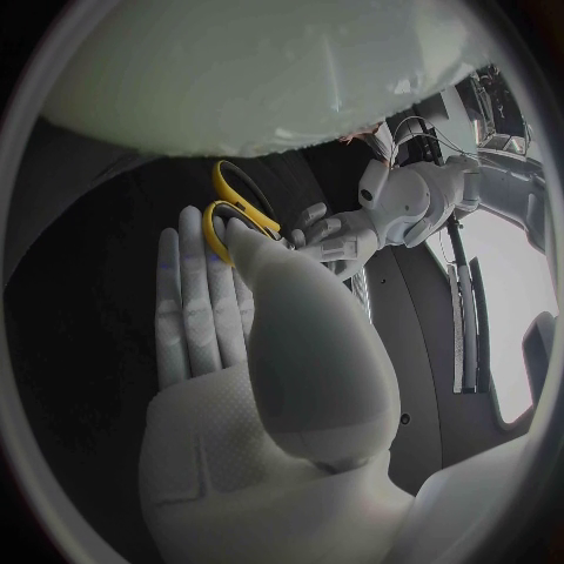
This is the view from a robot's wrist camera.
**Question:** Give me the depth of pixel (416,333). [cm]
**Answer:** It's 111.4cm away.

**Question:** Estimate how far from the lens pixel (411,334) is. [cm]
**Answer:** About 114.5cm.

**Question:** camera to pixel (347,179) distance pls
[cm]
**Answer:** 224.8cm from the camera.

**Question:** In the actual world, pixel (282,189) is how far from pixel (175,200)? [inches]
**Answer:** Around 36.3in.

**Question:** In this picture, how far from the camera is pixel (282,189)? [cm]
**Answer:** Depth: 123.7cm.

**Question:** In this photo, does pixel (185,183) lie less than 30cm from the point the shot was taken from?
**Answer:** Nope.

